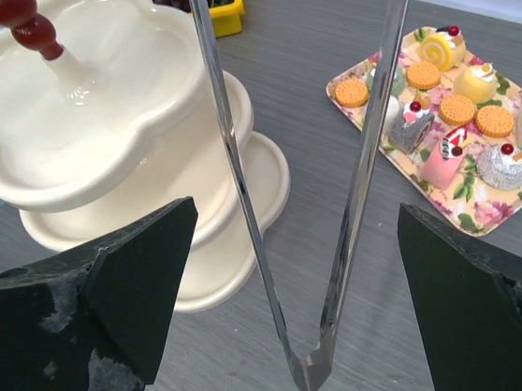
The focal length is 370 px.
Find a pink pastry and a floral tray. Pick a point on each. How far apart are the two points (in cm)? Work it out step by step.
Pink pastry: at (440, 170), depth ≈ 42.4 cm
Floral tray: at (474, 208), depth ≈ 43.5 cm
Gap across the image ≈ 6.4 cm
Depth gap = 43.5 − 42.4 = 1.1 cm
Total distance = √(gap across the image² + depth gap²) = √(6.4² + 1.1²) = 6.5 cm
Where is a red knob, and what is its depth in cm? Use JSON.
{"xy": [32, 30], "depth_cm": 22.4}
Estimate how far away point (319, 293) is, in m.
0.410
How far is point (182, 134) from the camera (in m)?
0.365
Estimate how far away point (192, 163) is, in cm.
36.1
